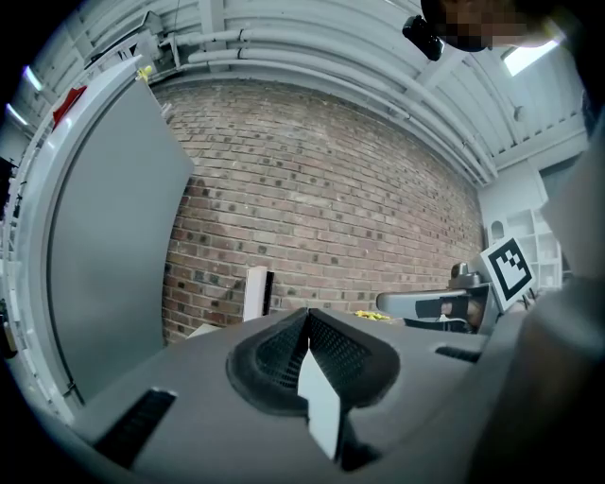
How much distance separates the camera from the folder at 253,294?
38.4 cm
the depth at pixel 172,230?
56.5 cm
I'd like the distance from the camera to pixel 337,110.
87.8 cm
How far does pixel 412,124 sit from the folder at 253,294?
199.3 cm
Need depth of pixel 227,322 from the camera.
57.0 cm
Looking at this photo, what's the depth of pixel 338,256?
72.2 cm
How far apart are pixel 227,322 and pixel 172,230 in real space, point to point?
53.1 cm
